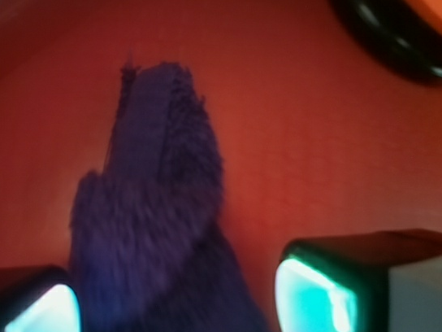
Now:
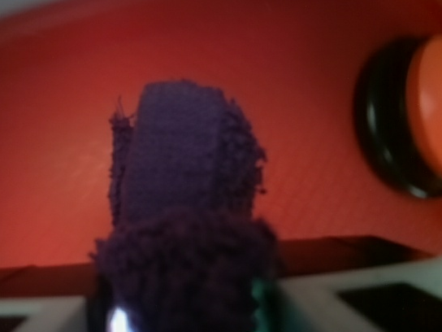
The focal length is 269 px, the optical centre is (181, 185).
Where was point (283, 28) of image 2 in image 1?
out of view
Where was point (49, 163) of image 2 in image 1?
[55, 204]
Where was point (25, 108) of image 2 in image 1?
[2, 146]
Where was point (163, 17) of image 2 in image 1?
out of view
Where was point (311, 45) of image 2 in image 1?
out of view
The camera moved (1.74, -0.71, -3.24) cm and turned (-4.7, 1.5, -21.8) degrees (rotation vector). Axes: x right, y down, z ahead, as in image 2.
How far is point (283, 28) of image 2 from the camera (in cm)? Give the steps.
In image 1: out of view, so can't triangulate
Estimated depth: about 12.9 cm
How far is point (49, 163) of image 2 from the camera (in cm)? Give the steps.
In image 1: (55, 204)
Lens distortion: small
Without the rotation = (55, 204) rotated by (4.7, -1.5, 21.8) degrees = (52, 132)
Parallax in y = 132 - 163 = -31 px
Pixels from centre = 132 - 185 = -53 px
Depth = (focal length * move down - pixels from centre * move ahead) / parallax = (269 * (-0.71) - (-53) * (-3.24)) / (-31) = (-190.99 - 171.72) / (-31) = -362.71 / (-31) = 11.7 cm
